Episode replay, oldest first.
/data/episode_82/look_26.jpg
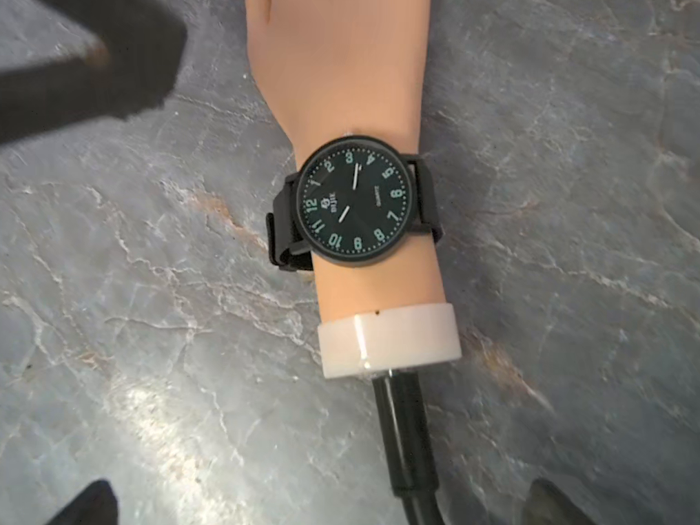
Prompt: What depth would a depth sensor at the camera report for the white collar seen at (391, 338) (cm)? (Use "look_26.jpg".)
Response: Close to 14.2cm.

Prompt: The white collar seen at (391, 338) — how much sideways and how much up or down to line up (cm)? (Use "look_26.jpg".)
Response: 2.3cm to the right and 0.2cm up in the tool frame.

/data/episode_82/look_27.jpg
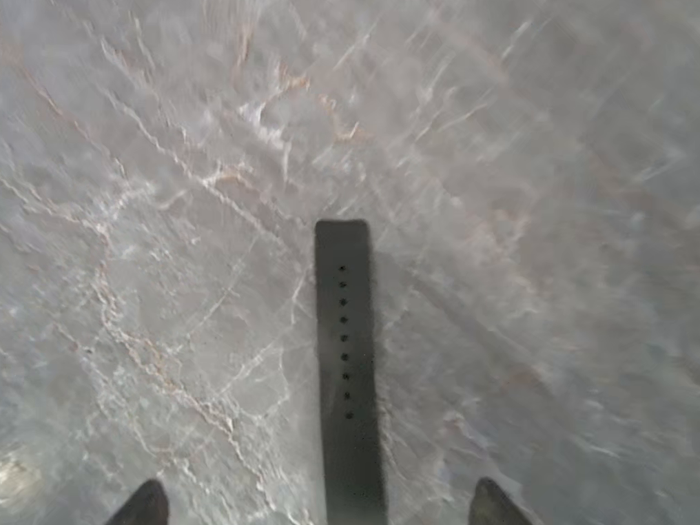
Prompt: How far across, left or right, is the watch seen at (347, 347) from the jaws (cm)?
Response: Just about 1.2cm to the right.

